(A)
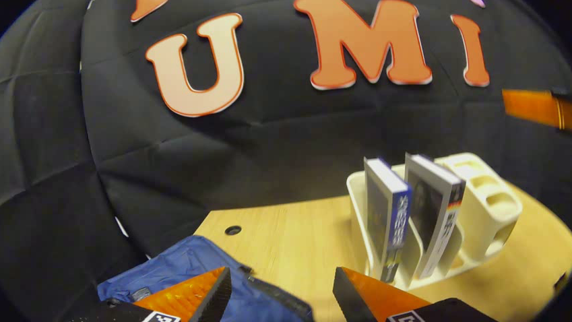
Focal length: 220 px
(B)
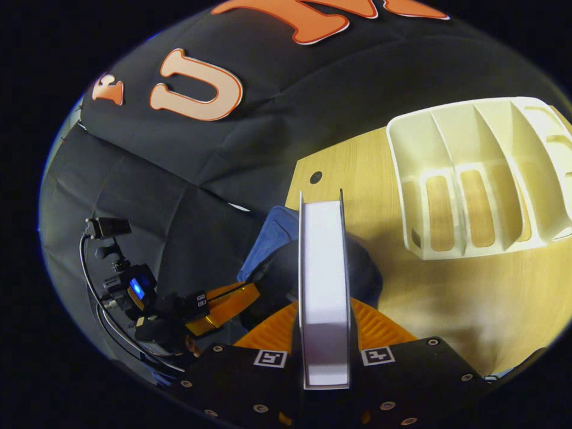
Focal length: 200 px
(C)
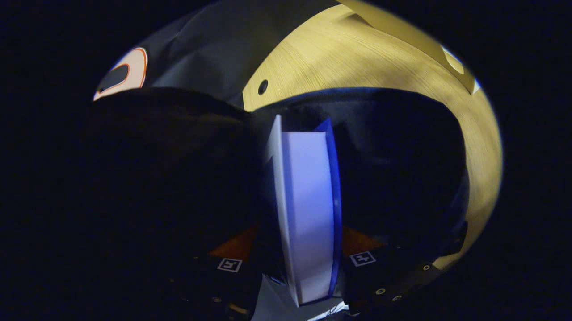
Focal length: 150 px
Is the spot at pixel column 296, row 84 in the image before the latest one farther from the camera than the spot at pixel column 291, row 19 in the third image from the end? no
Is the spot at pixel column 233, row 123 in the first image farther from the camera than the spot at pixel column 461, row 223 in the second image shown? yes
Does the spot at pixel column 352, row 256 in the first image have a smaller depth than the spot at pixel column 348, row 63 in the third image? no
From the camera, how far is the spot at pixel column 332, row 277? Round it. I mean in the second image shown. 11cm
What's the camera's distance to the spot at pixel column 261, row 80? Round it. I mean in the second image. 34cm
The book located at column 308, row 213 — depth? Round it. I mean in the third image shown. 7cm
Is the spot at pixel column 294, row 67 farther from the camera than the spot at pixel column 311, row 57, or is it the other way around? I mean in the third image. the spot at pixel column 294, row 67
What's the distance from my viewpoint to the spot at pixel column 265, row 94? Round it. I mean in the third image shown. 34cm
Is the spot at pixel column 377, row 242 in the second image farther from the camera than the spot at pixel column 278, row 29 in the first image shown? no
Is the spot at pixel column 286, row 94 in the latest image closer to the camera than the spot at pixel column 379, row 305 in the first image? no
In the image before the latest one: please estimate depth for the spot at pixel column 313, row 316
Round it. 10cm
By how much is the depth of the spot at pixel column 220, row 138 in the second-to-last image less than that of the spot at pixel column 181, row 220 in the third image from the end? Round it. 20cm
